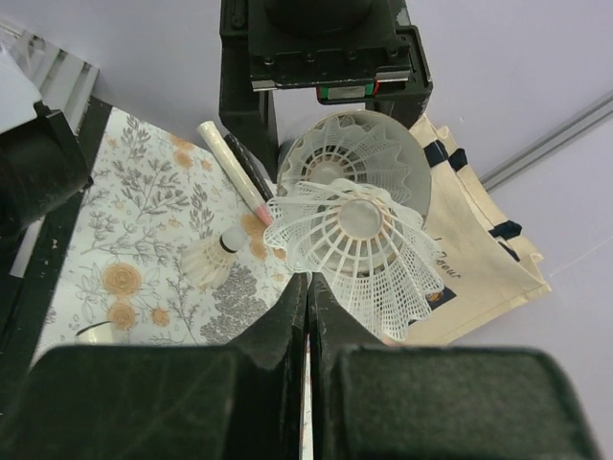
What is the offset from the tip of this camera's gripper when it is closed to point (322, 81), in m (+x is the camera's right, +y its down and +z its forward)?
(0.008, -0.093, 0.033)

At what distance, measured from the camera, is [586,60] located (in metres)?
0.599

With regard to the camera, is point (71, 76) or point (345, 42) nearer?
point (345, 42)

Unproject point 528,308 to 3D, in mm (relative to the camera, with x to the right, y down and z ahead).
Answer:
(402, 137, 686)

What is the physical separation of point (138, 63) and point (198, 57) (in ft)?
0.284

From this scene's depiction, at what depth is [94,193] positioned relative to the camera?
42.3 cm

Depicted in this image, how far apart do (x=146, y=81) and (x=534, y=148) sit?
719 mm

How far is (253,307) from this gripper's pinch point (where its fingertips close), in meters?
0.356

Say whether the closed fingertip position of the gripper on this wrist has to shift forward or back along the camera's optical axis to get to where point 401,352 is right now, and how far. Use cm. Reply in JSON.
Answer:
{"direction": "back", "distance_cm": 11.6}

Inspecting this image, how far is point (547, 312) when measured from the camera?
66.0 centimetres

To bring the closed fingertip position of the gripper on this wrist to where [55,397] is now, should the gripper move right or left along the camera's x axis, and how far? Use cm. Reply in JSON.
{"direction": "left", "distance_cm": 2.0}

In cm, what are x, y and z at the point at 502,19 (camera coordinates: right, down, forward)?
(27.5, -30.7, 53.1)

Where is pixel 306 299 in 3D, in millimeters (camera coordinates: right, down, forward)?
(-1, 20, 113)

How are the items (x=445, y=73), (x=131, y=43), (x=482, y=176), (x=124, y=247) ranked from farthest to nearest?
(x=482, y=176), (x=445, y=73), (x=131, y=43), (x=124, y=247)

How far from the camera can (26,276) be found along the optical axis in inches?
13.28

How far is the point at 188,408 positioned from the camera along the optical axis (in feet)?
0.100

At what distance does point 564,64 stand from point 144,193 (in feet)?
2.209

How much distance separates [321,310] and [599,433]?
691mm

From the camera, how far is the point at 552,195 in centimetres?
70.9

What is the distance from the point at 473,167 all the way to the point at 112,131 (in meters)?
0.666

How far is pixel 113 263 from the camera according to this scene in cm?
39.5

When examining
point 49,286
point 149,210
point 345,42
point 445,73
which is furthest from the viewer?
point 445,73

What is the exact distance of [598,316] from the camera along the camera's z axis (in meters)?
0.601

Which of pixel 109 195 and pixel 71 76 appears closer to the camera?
pixel 109 195

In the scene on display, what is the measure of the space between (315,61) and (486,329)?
2.317 feet

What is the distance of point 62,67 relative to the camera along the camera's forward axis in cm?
48.7

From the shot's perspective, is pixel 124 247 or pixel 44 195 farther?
pixel 124 247
